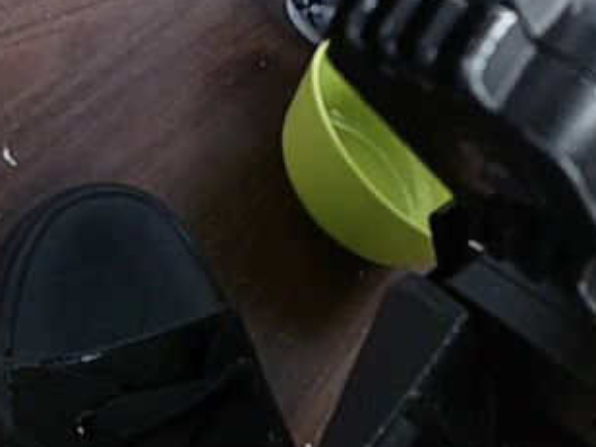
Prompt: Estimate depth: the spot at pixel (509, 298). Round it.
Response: 12 cm

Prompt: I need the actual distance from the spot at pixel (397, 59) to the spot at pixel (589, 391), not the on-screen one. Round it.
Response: 7 cm

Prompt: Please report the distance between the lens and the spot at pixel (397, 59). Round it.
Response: 7 cm

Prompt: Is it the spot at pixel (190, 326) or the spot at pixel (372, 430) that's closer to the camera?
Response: the spot at pixel (372, 430)

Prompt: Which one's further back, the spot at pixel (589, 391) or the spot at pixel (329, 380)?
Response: the spot at pixel (329, 380)

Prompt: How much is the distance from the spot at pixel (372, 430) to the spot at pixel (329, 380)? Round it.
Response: 13 cm

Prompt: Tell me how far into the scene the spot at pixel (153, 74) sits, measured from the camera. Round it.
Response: 27 cm

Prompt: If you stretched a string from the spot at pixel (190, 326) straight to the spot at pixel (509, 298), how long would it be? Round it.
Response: 9 cm

